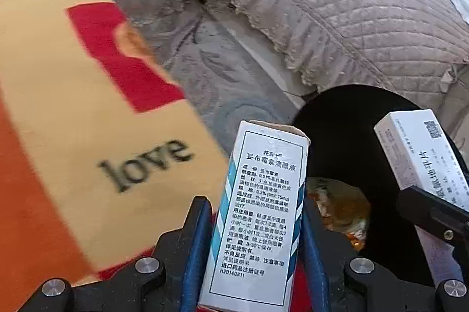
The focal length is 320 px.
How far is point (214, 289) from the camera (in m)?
0.086
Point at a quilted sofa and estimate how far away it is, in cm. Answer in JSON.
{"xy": [350, 2], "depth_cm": 69.0}
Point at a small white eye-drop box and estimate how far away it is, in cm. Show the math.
Position in the image: (258, 223)
Edges: (218, 212), (299, 230)
Span in pixels = sqrt((299 - 218)^2 + (230 - 212)^2) = 83 px
True span: about 2.8 cm
Distance from the camera = focal length * true span / span in pixels = 320 * 2.8 / 83 = 10.8 cm
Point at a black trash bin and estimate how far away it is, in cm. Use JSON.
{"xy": [340, 115], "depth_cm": 31.6}
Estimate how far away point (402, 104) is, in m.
0.305
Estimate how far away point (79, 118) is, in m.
0.192
